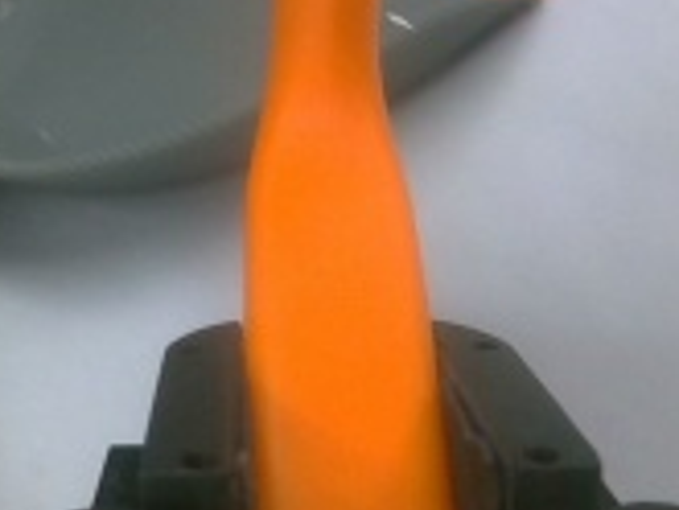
the handle located at 339,265 depth from viewpoint	8.7 cm.
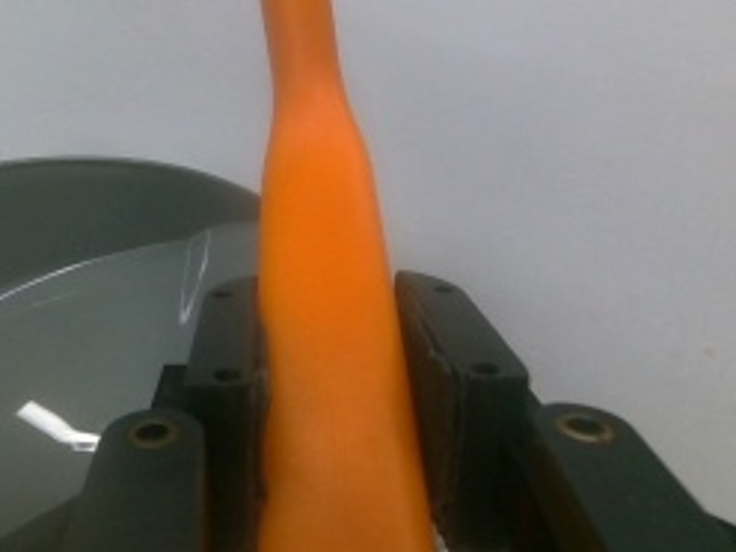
the spatula located at 324,322 depth from viewpoint	9.6 cm.
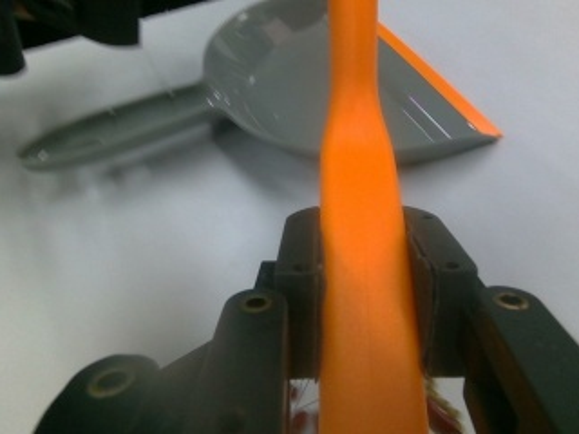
the brush handle located at 360,181 depth from viewpoint	8.9 cm.
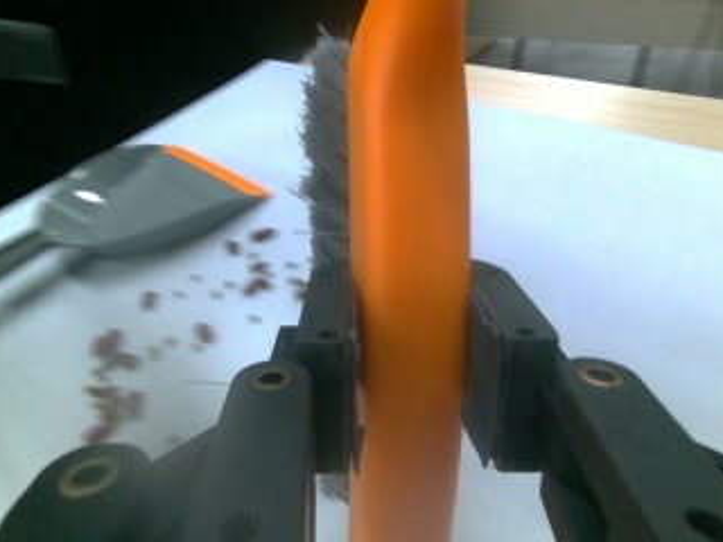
the handle located at 407,281 depth from viewpoint	8.7 cm.
